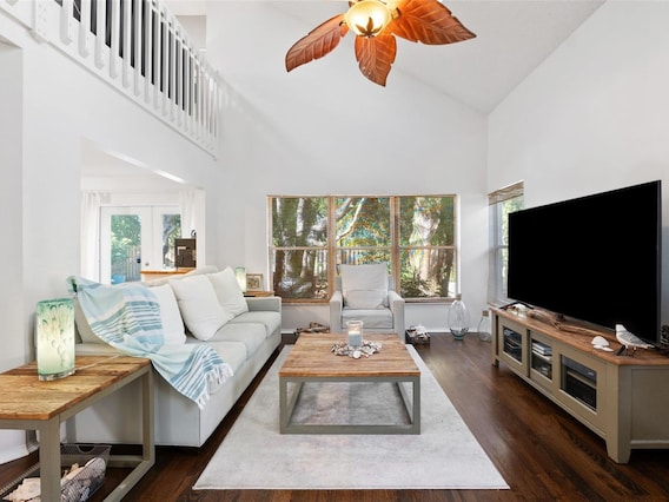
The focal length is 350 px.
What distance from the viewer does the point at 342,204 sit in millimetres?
5156

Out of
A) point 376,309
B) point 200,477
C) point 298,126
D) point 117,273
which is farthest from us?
point 117,273

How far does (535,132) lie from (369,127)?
2.21 m

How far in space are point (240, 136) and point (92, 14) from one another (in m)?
2.47

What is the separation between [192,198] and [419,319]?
4.11m

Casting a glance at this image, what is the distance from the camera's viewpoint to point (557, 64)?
3235 millimetres

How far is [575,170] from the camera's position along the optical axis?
299cm

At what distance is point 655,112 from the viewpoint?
220 cm

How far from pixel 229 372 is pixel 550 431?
2.12 meters

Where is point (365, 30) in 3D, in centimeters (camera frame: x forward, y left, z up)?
(163, -15, 103)

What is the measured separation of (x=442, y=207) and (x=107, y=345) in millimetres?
4354

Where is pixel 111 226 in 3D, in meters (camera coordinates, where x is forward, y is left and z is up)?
(6.42, 3.97, 0.43)

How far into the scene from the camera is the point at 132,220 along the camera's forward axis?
6.40m

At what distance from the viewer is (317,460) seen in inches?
78.0

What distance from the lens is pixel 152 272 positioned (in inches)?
206

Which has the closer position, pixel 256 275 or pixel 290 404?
pixel 290 404

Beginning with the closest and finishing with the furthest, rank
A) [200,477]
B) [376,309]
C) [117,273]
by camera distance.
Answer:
[200,477] → [376,309] → [117,273]

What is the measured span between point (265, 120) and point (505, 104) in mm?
3260

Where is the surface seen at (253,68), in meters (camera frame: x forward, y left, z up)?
(5.11, 1.15, 2.62)

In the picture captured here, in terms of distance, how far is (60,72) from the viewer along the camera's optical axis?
2381 mm

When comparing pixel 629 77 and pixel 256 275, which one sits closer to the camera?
pixel 629 77

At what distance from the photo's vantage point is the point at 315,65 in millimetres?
5023
